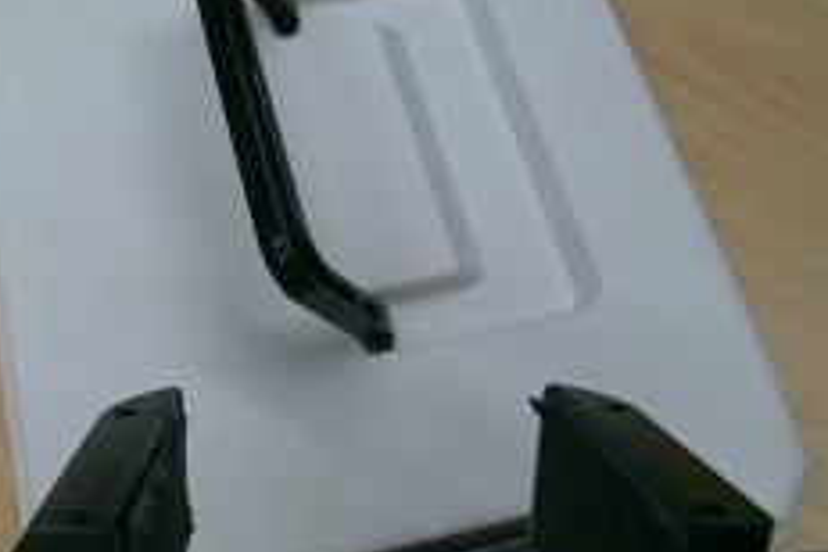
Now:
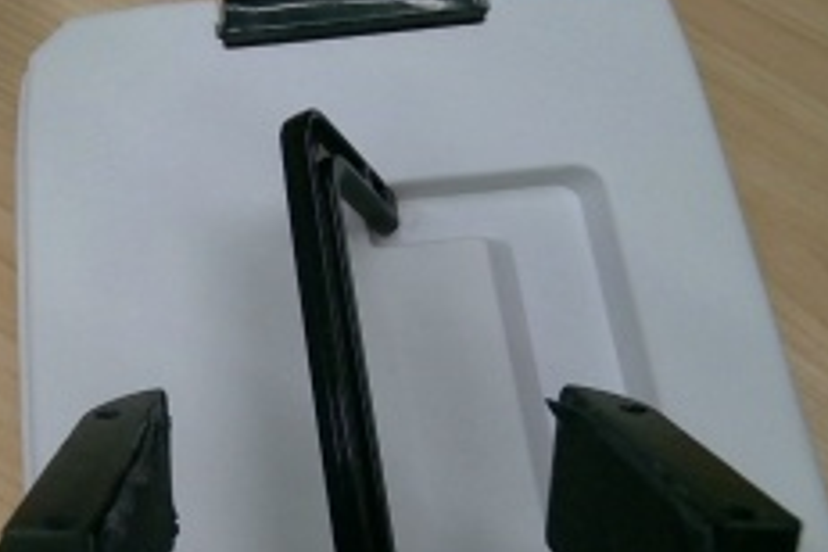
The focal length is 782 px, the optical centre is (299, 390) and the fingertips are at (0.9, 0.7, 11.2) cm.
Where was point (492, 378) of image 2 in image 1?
[395, 136]
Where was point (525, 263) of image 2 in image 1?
[415, 45]
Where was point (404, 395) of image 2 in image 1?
[317, 151]
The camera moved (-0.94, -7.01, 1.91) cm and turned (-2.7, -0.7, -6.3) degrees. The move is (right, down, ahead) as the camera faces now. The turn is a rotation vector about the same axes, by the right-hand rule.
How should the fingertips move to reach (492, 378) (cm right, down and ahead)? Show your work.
In image 1: (395, 136)
Lens distortion: small
Corrected for the turn = (395, 136) rotated by (2.7, 0.7, 6.3) degrees = (436, 107)
Disparity in y = 107 − 378 = -271 px
Pixels from centre = 107 − 390 = -283 px
Depth = (focal length × move down − pixels from centre × move ahead) / disparity = (782 × (-7.01) − (-283) × 1.91) / (-271) = (-5481.82 − (-540.53)) / (-271) = -4941.29 / (-271) = 18.2 cm
Right of the camera = (x − centre x) × depth / focal length = (492 − 299) × 18.2 / 782 = 4.5 cm
Down from the camera = (y − centre y) × depth / focal length = (378 − 390) × 18.2 / 782 = -0.3 cm
Offset = (right, down, depth) − fingertips = (4.5, -0.3, 18.2) − (0.9, 0.7, 11.2) = (3.6, -1.0, 7.0) cm
Between the fingers? no
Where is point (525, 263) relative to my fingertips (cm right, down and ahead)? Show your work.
In image 1: (415, 45)
Lens distortion: small
Corrected for the turn = (415, 45) rotated by (2.7, 0.7, 6.3) degrees = (468, 15)
Disparity in y = 15 − 263 = -248 px
Pixels from centre = 15 − 390 = -375 px
Depth = (focal length × move down − pixels from centre × move ahead) / disparity = (782 × (-7.01) − (-375) × 1.91) / (-248) = (-5481.82 − (-716.25)) / (-248) = -4765.57 / (-248) = 19.2 cm
Right of the camera = (x − centre x) × depth / focal length = (525 − 299) × 19.2 / 782 = 5.5 cm
Down from the camera = (y − centre y) × depth / focal length = (263 − 390) × 19.2 / 782 = -3.1 cm
Offset = (right, down, depth) − fingertips = (5.5, -3.1, 19.2) − (0.9, 0.7, 11.2) = (4.6, -3.8, 8.0) cm
Between the fingers? no
